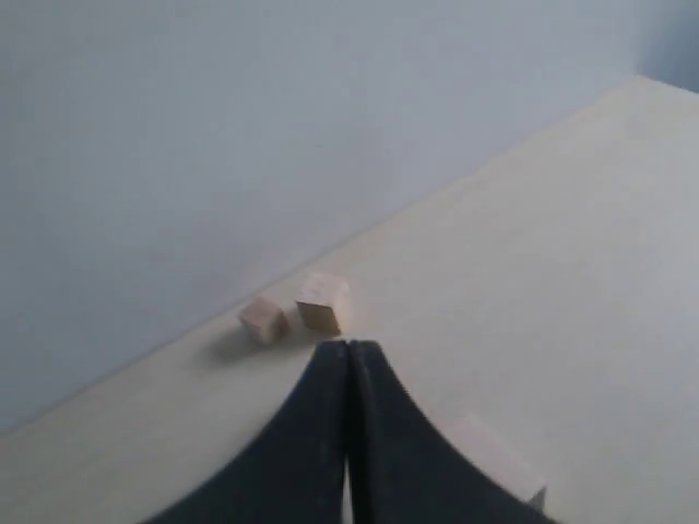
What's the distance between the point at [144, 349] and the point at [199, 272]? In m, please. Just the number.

0.125

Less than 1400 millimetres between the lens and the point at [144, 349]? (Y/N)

Y

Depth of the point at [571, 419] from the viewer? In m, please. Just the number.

0.529

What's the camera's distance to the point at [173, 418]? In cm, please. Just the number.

61.5

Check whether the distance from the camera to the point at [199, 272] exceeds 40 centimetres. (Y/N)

Y

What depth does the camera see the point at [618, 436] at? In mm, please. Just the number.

510

